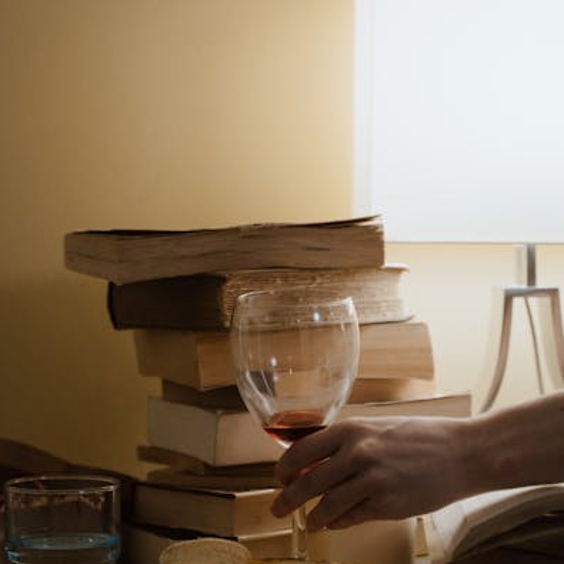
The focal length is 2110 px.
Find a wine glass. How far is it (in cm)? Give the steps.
Location: (293, 366)
Edge pixels: (290, 286), (299, 557)
Apparent size = sqrt((299 - 290)^2 + (557 - 286)^2) = 271 px
Actual size: about 17.2 cm
Distance from the camera = focal length * actual size / apparent size = 2110 * 17.2 / 271 = 133.9 cm
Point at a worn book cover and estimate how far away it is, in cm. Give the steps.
Location: (224, 249)
Edge pixels: (64, 254), (381, 240)
Apparent size = sqrt((381 - 64)^2 + (254 - 240)^2) = 317 px
Actual size: about 21.8 cm
Distance from the camera = focal length * actual size / apparent size = 2110 * 21.8 / 317 = 145.1 cm
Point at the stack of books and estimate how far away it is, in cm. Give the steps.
Location: (200, 371)
Edge pixels: (126, 557), (351, 220)
Apparent size = sqrt((351 - 126)^2 + (557 - 220)^2) = 405 px
Actual size: about 28.0 cm
Distance from the camera = focal length * actual size / apparent size = 2110 * 28.0 / 405 = 145.9 cm
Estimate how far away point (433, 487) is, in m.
1.322
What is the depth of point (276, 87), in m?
1.753
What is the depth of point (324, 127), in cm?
176.0
